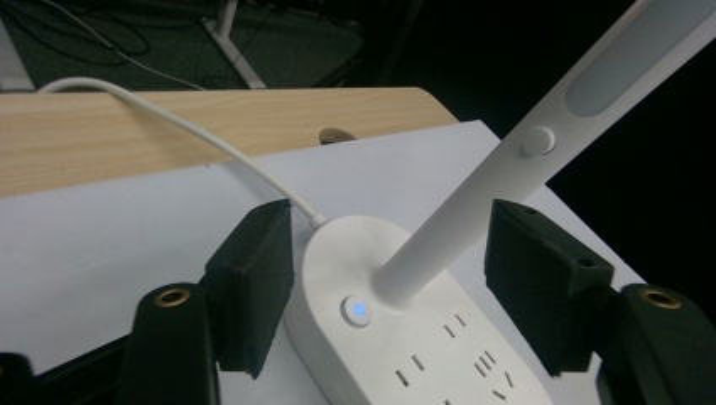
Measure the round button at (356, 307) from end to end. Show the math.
True span ≈ 1.3 cm
Endpoints: (356, 297), (356, 326)
Span in pixels = 326 - 297 = 29 px
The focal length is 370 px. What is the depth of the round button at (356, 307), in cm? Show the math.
Distance from the camera = focal length × true span / span in pixels = 370 × 1.3 / 29 = 16.6 cm
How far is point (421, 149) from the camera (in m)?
0.38
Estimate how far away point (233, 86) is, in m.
1.45
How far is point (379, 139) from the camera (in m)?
0.35
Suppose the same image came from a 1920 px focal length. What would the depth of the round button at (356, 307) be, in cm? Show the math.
Distance from the camera = focal length × true span / span in pixels = 1920 × 1.3 / 29 = 86.1 cm
